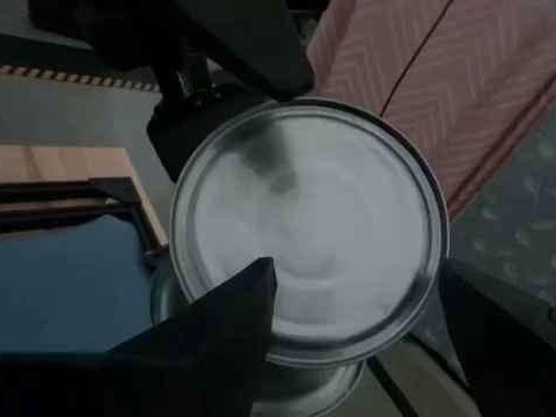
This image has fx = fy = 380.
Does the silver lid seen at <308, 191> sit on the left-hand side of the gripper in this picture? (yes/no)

yes

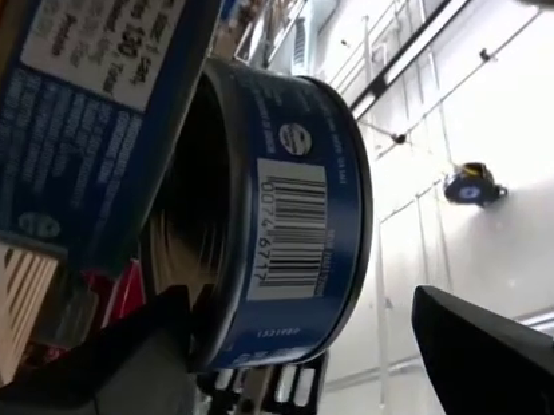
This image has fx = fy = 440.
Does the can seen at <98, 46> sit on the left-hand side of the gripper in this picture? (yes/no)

yes

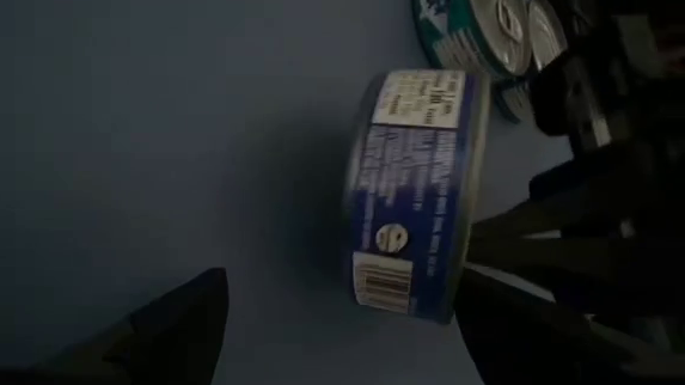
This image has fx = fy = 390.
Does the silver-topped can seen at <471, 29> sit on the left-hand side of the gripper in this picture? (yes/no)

no

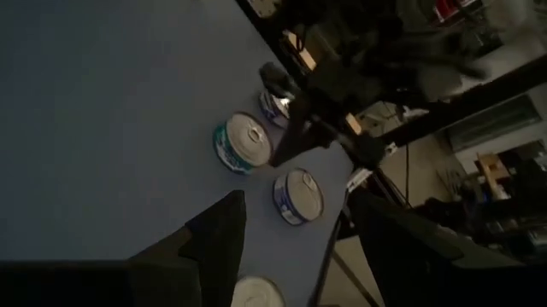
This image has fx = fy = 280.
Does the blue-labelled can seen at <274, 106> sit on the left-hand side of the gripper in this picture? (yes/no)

yes

